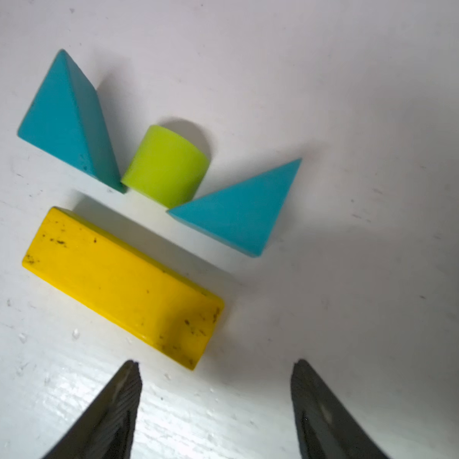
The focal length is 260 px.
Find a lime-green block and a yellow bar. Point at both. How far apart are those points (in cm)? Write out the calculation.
Lime-green block: at (167, 164), depth ≈ 11.6 cm
Yellow bar: at (125, 286), depth ≈ 11.4 cm
Offset across the image ≈ 5.4 cm
Depth offset = 11.6 − 11.4 = 0.2 cm
Distance = √(offset across the image² + depth offset²) = √(5.4² + 0.2²) = 5.4 cm
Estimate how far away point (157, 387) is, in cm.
12.3
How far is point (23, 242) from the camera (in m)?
0.133
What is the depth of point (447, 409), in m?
0.115
